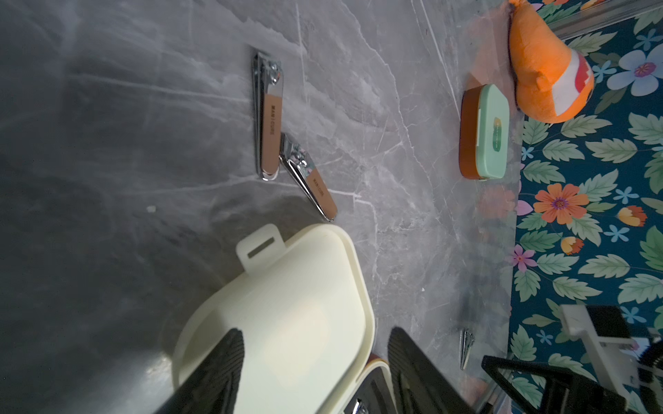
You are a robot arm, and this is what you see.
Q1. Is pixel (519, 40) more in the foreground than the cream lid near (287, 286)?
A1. no

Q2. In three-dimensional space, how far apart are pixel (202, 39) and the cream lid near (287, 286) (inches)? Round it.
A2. about 5 in

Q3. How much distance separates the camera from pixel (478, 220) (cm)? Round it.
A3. about 36 cm

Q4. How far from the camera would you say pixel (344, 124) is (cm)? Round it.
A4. about 16 cm

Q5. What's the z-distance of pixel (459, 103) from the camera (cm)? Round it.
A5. about 29 cm

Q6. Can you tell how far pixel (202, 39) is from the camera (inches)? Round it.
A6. about 4 in

